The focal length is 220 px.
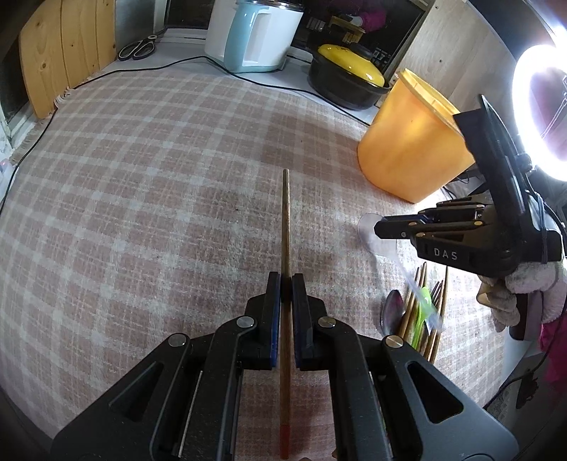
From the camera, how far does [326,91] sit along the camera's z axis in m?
0.340

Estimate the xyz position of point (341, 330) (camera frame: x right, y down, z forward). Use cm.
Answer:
(2.2, 4.0, 7.4)

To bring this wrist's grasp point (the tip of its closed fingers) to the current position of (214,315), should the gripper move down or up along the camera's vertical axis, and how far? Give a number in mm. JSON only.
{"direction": "down", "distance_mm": 31}

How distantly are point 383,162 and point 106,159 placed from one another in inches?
12.20

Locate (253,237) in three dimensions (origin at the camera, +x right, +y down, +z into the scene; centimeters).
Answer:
(-2.6, 1.1, 18.0)

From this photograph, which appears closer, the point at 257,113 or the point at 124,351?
the point at 124,351

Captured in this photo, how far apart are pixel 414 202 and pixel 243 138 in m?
0.250

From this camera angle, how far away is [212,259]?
16.1 cm

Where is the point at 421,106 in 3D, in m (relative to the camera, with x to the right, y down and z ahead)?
(0.132, -0.114, 0.158)

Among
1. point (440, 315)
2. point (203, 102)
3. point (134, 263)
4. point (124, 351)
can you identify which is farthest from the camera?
point (203, 102)

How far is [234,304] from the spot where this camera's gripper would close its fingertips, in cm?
4.8

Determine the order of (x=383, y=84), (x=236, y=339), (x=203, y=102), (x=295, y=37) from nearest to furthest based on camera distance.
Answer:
(x=236, y=339)
(x=203, y=102)
(x=383, y=84)
(x=295, y=37)

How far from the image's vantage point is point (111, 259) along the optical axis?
0.131 meters

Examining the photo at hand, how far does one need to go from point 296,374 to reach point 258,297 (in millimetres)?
87

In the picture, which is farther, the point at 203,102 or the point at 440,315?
the point at 203,102

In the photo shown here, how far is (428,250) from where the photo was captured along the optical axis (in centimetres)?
12.4

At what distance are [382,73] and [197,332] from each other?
2.147ft

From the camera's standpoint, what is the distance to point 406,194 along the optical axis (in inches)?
10.38

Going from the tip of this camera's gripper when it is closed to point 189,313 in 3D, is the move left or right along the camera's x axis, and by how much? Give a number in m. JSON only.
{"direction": "left", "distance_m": 0.068}

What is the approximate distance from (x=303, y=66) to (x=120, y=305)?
1.797ft

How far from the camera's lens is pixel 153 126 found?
20.2cm

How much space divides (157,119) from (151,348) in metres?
0.240

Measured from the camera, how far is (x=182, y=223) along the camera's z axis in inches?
6.52

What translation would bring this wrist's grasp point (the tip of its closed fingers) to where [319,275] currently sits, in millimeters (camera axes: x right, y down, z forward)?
(30, 9, 52)

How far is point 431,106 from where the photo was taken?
0.150 metres

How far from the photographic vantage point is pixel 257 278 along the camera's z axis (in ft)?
0.543

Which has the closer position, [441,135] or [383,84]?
[441,135]
